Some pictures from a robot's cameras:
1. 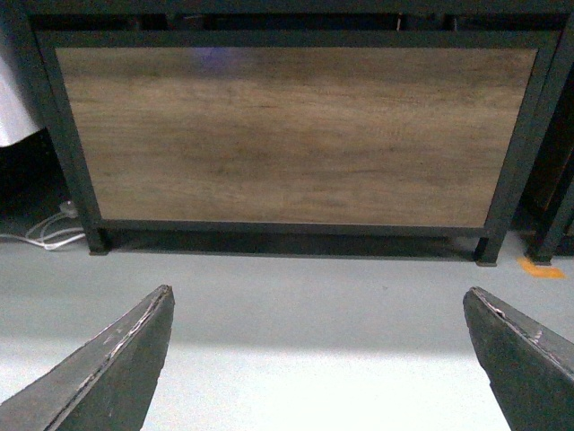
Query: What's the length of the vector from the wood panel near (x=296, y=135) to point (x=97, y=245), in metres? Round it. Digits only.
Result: 0.61
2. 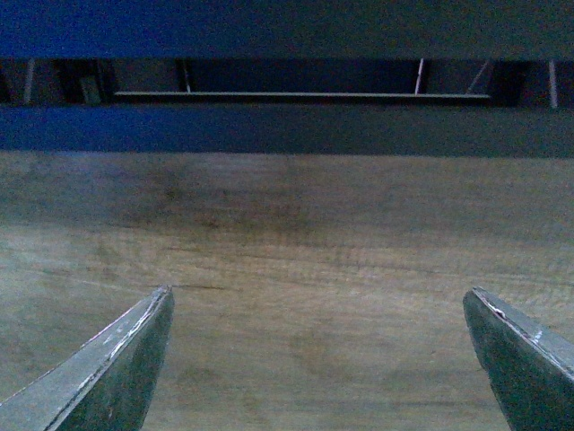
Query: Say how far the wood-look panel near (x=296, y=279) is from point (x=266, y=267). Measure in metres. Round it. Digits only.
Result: 0.02
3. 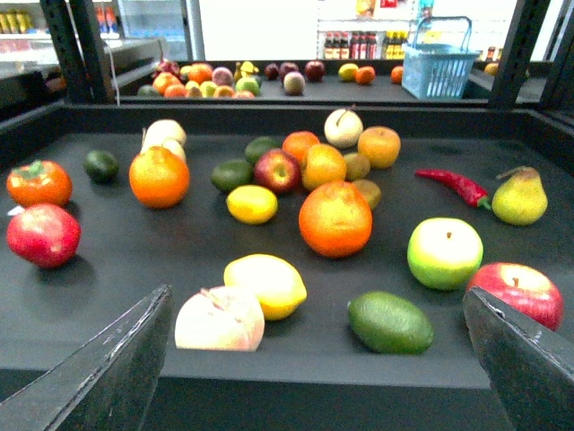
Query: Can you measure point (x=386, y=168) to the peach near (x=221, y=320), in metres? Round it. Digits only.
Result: 0.55
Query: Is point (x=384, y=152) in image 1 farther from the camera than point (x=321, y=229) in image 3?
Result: Yes
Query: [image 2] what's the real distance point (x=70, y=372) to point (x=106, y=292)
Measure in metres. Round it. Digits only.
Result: 0.21
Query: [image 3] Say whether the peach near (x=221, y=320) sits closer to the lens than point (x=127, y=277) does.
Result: Yes
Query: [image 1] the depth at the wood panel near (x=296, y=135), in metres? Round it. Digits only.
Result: 0.75
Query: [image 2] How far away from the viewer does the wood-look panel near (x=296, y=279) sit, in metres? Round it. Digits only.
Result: 0.24
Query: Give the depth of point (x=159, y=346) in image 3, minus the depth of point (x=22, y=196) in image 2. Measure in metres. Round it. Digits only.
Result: -0.13
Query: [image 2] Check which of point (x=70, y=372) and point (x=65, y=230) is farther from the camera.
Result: point (x=65, y=230)
